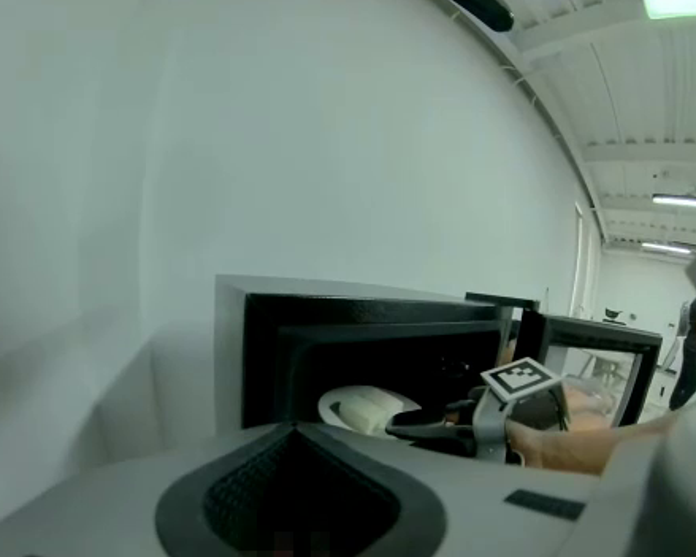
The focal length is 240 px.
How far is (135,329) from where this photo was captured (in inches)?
16.29

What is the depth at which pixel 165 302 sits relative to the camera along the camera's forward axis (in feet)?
1.511

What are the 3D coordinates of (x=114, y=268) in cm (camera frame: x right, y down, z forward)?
(-51.1, -3.7, 38.0)

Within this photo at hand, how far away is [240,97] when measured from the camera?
1.706 feet

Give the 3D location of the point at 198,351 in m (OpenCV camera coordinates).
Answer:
(-0.369, 0.180, 0.503)

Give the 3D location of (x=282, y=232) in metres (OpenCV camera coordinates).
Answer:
(-0.162, -0.120, 0.592)

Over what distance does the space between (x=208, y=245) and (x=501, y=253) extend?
1.150 metres

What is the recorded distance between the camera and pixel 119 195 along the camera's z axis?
379 mm

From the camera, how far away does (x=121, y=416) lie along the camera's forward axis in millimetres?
364

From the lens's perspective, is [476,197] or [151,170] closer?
[151,170]

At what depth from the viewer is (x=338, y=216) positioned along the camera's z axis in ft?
2.152

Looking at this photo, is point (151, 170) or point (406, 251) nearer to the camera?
point (151, 170)

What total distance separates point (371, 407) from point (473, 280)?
0.825 meters

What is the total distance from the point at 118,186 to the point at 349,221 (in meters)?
0.590

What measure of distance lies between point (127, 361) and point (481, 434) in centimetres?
68.2

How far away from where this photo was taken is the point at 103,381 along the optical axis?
0.342 metres

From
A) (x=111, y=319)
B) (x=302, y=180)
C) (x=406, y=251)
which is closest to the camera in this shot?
(x=111, y=319)

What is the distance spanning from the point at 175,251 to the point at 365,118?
25.84 inches

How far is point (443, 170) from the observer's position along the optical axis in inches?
32.77

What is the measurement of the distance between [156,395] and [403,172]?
3.179 feet

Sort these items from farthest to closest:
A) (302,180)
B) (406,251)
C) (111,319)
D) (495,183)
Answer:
(495,183) → (406,251) → (302,180) → (111,319)

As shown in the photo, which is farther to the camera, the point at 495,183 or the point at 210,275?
the point at 495,183

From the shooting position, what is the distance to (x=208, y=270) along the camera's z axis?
512 mm
